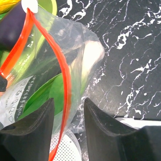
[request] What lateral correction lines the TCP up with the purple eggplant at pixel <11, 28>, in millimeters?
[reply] 120 millimeters left or so.
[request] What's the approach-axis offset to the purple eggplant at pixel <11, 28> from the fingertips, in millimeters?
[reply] 211 millimeters in the pointing direction.
